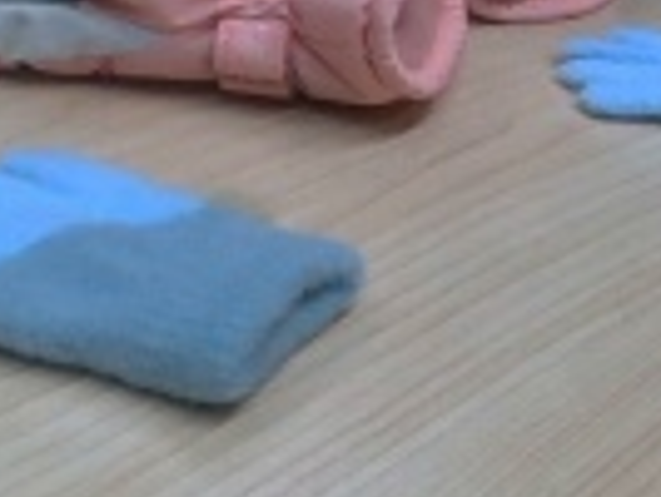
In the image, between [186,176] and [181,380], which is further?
[186,176]

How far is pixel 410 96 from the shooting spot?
0.31 meters

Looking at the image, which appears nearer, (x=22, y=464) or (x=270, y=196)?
(x=22, y=464)

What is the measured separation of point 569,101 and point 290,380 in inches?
6.83

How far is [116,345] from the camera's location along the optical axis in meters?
0.20

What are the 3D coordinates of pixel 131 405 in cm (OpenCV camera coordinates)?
(-3.9, 3.0, 20.5)

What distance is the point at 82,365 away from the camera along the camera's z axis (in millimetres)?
210

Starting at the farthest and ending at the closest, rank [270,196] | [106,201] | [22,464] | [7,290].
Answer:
[270,196]
[106,201]
[7,290]
[22,464]

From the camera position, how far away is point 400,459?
0.649 feet

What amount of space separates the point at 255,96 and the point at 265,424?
0.16m

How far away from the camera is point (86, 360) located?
208mm

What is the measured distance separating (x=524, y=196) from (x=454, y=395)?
0.299 feet

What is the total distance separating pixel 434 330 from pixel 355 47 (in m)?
0.10

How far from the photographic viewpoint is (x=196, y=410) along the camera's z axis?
205 mm

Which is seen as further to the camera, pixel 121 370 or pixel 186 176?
pixel 186 176

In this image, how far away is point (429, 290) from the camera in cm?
24.8

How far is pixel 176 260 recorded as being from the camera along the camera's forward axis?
0.22 metres

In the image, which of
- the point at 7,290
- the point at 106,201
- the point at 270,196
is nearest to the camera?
the point at 7,290

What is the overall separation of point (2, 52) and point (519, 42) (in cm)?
18.1

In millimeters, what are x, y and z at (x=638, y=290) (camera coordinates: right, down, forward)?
(70, 10, 255)

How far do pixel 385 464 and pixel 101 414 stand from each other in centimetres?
5.4

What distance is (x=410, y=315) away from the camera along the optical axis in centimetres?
23.8

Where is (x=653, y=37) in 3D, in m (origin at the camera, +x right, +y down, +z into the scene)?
(0.109, -0.072, 0.382)
